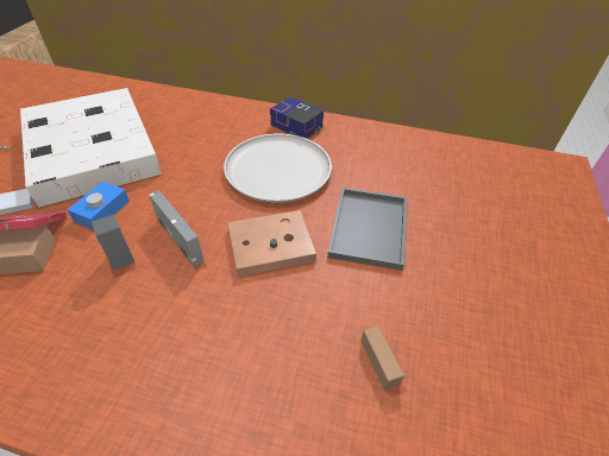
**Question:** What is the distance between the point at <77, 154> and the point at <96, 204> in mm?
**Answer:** 107 millimetres.

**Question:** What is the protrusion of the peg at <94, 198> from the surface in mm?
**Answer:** 8 millimetres.

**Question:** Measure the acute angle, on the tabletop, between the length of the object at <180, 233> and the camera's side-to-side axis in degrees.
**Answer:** 51 deg.

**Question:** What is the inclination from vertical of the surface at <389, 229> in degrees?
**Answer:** 90 deg.

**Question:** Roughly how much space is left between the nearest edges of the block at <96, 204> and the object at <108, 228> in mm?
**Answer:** 54 millimetres.

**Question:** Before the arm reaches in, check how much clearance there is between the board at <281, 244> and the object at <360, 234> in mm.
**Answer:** 16 millimetres.

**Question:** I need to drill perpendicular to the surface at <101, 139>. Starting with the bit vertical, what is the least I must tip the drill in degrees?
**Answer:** 0 deg.

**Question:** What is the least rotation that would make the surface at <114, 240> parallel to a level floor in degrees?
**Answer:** 90 deg.

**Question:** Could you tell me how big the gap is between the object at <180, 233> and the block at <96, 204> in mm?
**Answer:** 60 millimetres.

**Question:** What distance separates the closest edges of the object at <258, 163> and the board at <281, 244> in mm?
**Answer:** 26 millimetres.

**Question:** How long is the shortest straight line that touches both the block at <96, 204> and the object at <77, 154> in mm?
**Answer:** 9 millimetres.

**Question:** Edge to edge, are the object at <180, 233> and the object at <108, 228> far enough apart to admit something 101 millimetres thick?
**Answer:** No.

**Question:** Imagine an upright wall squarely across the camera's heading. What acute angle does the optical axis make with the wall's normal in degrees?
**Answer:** 47 deg.

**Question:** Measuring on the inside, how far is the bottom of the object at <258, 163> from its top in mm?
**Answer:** 10 millimetres.

